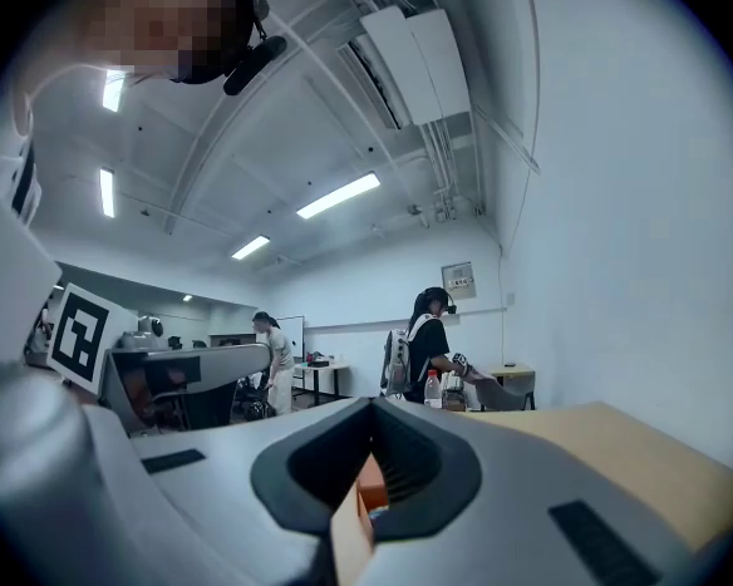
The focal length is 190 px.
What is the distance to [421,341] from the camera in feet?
3.882

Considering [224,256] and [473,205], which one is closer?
[473,205]

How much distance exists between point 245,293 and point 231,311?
2.348 m

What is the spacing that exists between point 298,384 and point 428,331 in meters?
3.903

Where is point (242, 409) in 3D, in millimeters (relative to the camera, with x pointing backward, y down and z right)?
(-2452, 1866, -2020)

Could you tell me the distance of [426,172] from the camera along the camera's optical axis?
234.0 cm

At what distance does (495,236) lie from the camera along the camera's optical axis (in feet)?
8.243

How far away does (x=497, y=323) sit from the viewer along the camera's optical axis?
2295mm

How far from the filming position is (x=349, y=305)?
371.0 centimetres

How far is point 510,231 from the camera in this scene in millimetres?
1796

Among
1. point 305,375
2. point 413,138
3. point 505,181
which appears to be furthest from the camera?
point 305,375

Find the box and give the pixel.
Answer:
[370, 484]

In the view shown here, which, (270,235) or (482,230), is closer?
(482,230)

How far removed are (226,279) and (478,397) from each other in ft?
19.375

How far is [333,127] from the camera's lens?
1.867 meters

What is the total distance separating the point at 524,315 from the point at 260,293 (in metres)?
6.100

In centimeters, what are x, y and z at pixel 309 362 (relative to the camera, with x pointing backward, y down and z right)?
(-322.5, 124.0, -103.6)

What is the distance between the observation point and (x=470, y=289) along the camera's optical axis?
2574 millimetres
